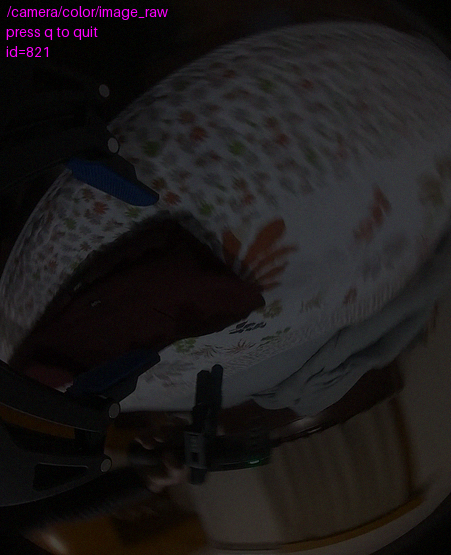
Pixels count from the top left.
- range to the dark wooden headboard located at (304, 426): 144.7 cm
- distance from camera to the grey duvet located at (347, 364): 83.9 cm
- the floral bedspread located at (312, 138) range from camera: 13.3 cm
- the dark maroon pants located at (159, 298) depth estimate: 22.8 cm
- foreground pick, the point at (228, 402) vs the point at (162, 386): the point at (162, 386)
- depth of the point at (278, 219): 19.4 cm
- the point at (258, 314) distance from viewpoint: 38.5 cm
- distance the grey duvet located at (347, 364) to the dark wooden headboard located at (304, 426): 111.7 cm
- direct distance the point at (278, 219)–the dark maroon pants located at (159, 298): 14.9 cm
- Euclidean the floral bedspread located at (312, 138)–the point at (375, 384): 204.8 cm
